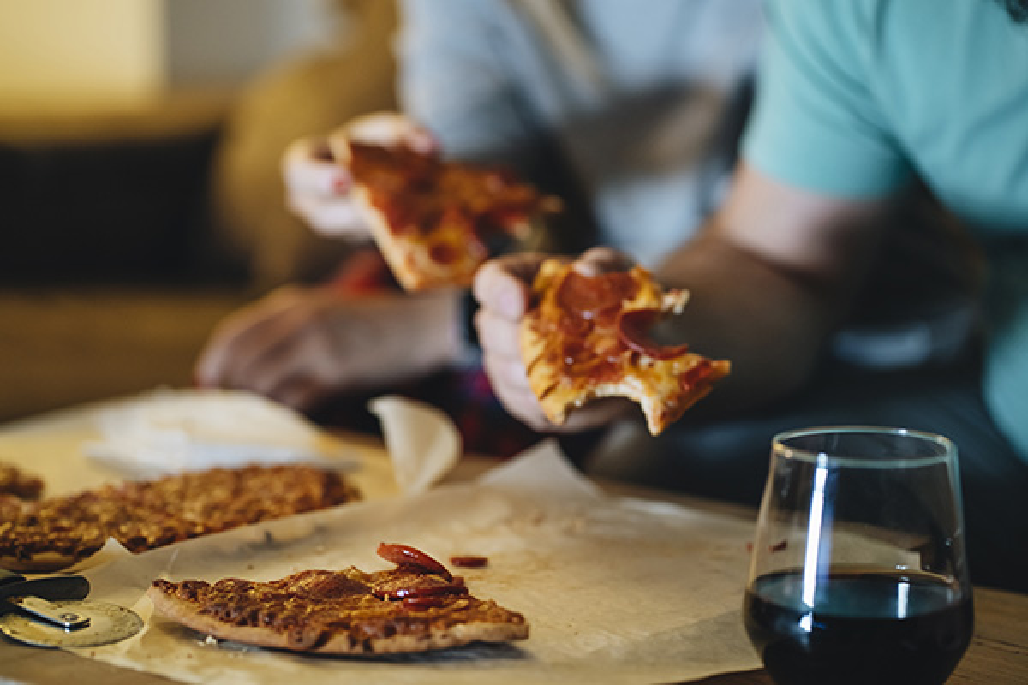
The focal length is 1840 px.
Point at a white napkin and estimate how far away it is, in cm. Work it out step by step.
Location: (206, 434)
Opposite edges: (86, 444), (343, 447)
Size in the image = √((343 − 86)² + (447 − 444)²) = 257 px
Physical size ≈ 16.9 cm
Distance = focal length × physical size ÷ size in the image = 1840 × 16.9 ÷ 257 = 121.0 cm
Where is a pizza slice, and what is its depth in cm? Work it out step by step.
Location: (343, 610)
Opposite edges: (155, 607), (525, 620)
Size in the image = √((525 − 155)² + (620 − 607)²) = 370 px
Physical size ≈ 17.3 cm
Distance = focal length × physical size ÷ size in the image = 1840 × 17.3 ÷ 370 = 86.0 cm
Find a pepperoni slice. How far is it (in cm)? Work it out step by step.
Location: (595, 293)
Opposite edges: (557, 298), (638, 286)
Size in the image = √((638 − 557)² + (298 − 286)²) = 82 px
Physical size ≈ 4.5 cm
Distance = focal length × physical size ÷ size in the image = 1840 × 4.5 ÷ 82 = 101.0 cm
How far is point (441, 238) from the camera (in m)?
1.273
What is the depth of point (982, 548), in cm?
115.2
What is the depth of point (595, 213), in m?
1.524
